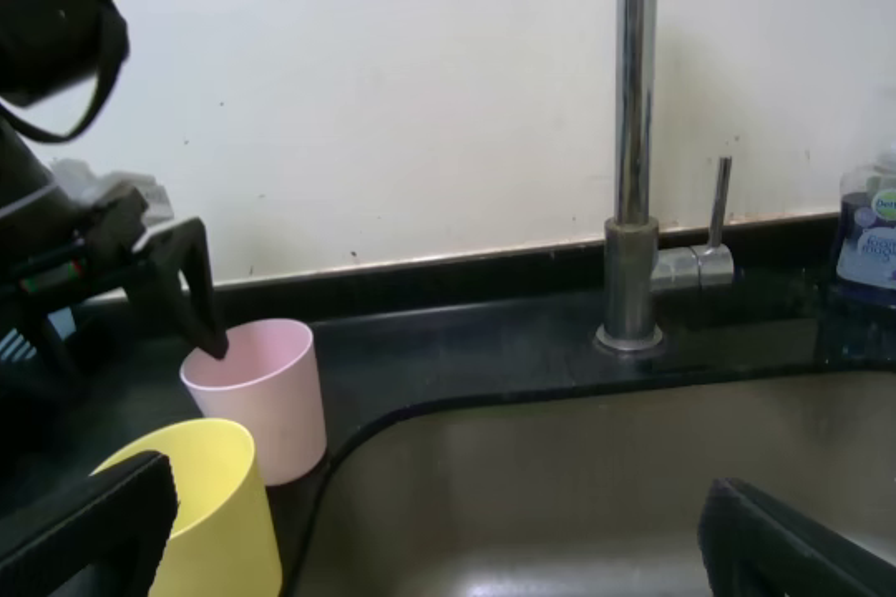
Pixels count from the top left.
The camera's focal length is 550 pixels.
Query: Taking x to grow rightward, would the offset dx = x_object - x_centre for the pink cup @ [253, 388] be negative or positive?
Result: negative
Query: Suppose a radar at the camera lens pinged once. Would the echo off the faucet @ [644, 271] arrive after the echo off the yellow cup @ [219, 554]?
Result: yes
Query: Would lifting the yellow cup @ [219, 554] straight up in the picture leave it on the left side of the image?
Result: yes
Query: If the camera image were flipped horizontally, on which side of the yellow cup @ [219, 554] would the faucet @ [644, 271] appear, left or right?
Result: left
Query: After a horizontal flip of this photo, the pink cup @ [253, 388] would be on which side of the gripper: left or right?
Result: right
